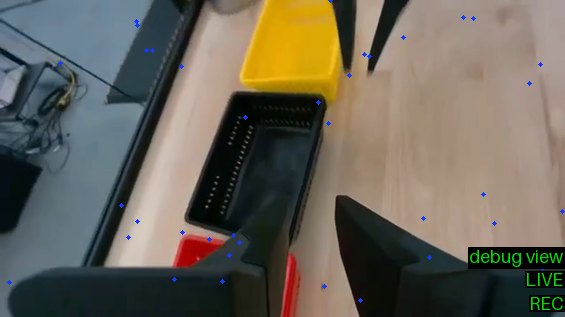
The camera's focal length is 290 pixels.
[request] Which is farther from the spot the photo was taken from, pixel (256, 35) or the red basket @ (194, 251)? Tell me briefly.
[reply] Farther: pixel (256, 35)
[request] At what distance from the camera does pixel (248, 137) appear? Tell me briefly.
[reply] 36.9 cm, roughly.
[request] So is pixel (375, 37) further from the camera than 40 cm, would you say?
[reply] No
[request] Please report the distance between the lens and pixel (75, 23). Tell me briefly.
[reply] 262.9 cm from the camera.
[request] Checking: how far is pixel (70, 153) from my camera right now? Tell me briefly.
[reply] Roughly 193.7 cm.
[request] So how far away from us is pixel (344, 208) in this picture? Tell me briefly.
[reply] 9.2 cm from the camera.
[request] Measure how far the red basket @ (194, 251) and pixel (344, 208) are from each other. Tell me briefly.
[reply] Just about 22.8 cm.
